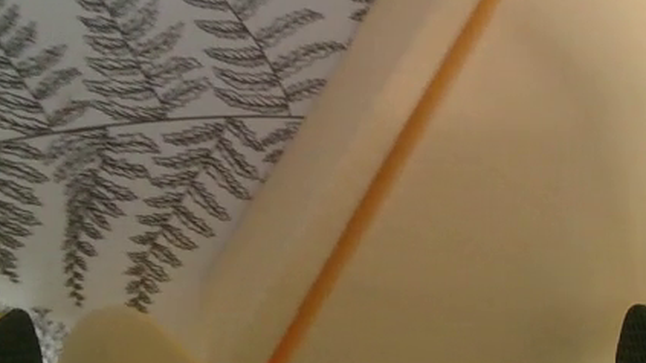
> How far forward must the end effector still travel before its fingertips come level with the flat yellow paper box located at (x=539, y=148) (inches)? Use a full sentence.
The remaining forward travel before the fingers are even with the flat yellow paper box located at (x=539, y=148) is 0.6 inches.
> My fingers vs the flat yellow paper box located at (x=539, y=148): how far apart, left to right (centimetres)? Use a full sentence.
To line the gripper up with the flat yellow paper box located at (x=539, y=148), it needs to move 3.4 centimetres right.
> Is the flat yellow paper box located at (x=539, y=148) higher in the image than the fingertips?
Yes.
